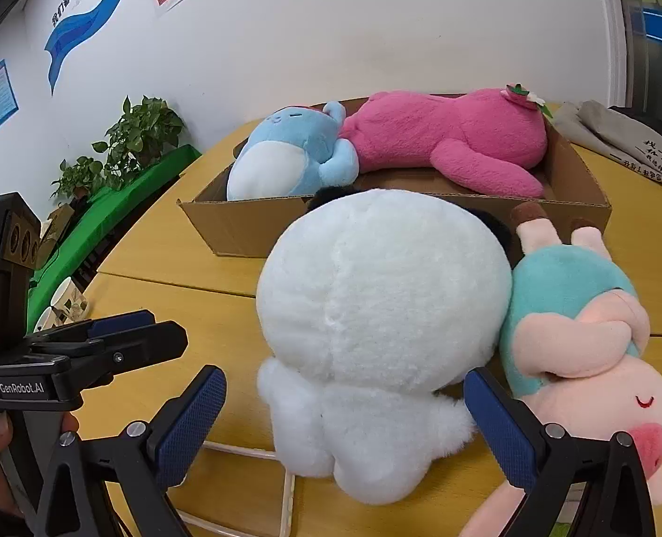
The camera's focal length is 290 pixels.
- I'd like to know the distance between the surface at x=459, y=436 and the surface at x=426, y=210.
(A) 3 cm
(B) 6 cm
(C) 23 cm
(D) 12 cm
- D
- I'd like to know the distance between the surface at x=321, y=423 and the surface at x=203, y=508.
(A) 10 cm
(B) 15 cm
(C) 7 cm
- B
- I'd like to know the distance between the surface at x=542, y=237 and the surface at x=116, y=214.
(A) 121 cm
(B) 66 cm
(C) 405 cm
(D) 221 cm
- A
